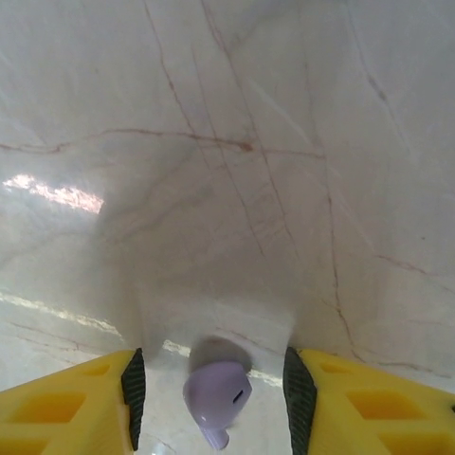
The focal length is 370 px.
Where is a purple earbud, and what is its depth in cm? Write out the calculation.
Pixel: (217, 389)
Edge pixels: (192, 417), (251, 388)
Size in pixels = √((251 - 192)² + (417 - 388)²) = 66 px
True size ≈ 1.6 cm
Distance = focal length · true size / size in pixels = 370 · 1.6 / 66 = 9.0 cm
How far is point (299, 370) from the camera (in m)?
0.079
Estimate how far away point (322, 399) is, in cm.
6.5
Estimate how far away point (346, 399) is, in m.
0.065
